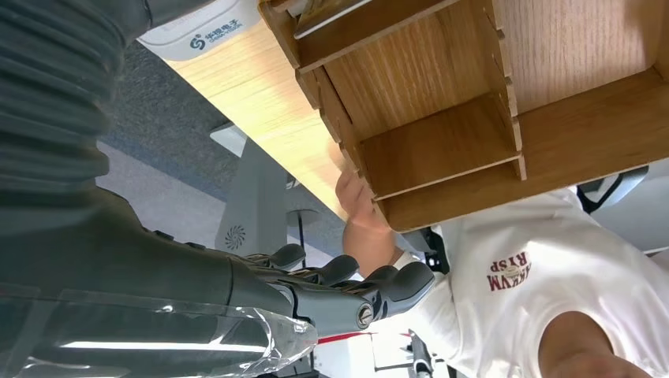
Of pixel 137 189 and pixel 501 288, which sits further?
pixel 137 189

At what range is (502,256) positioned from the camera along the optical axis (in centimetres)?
69.3

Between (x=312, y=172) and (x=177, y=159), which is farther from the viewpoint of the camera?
(x=177, y=159)

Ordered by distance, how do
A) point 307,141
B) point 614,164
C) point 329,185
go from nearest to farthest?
point 614,164, point 307,141, point 329,185

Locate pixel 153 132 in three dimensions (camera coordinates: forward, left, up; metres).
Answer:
(1.418, 0.757, 0.254)

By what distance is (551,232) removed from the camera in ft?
2.248

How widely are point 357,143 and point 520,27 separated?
12.4cm

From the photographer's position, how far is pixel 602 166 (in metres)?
0.208

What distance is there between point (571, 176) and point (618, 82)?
0.074m

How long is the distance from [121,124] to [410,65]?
1.453 meters

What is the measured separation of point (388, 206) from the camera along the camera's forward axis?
0.255 metres

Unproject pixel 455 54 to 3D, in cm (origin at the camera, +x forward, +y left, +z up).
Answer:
(21.7, -7.8, 8.9)

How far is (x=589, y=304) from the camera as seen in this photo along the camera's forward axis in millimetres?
628

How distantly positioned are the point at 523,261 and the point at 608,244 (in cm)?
16.1

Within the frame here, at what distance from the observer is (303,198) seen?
7.167ft

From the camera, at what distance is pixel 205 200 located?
6.566ft

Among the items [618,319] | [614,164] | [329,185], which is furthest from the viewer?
[618,319]

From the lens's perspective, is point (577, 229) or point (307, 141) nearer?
point (307, 141)

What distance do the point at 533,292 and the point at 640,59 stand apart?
1.835 feet

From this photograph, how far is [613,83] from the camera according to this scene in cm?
22.4

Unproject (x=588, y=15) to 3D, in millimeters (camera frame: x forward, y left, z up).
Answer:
(200, -151, 106)

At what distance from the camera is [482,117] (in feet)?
0.747

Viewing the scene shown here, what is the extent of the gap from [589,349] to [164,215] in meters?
2.125
